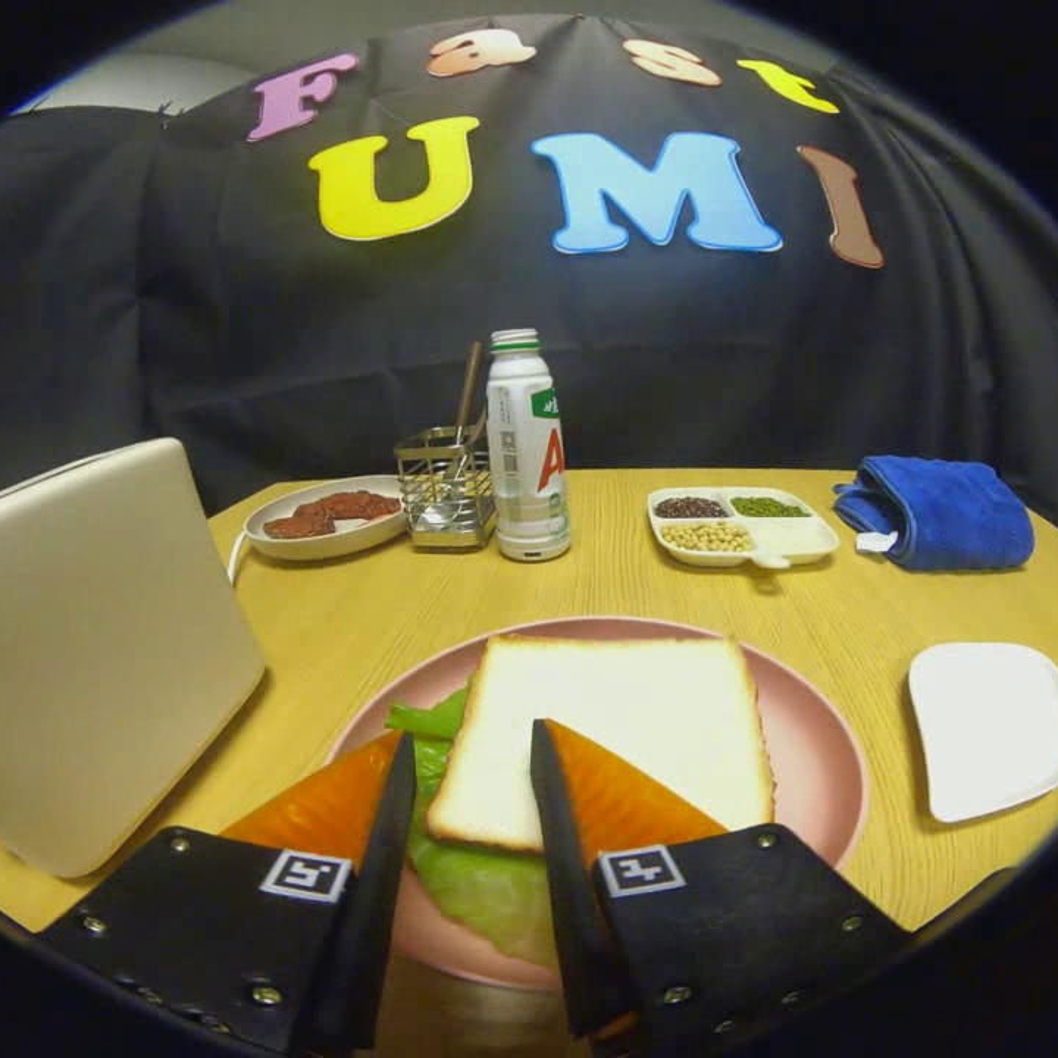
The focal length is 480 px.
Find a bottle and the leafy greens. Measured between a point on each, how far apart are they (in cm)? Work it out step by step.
Bottle: pixel (528, 448), depth ≈ 34.2 cm
Leafy greens: pixel (479, 882), depth ≈ 11.0 cm
Gap across the image ≈ 20.0 cm
Depth gap = 34.2 - 11.0 = 23.2 cm
Straight-line distance = √(gap across the image² + depth gap²) = √(20.0² + 23.2²) = 30.6 cm
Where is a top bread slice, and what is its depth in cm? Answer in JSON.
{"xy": [619, 728], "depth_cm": 15.3}
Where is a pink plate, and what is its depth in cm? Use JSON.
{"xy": [825, 764], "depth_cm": 13.6}
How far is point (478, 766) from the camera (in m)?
0.146
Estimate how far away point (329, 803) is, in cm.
9.7
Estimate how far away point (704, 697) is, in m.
0.158
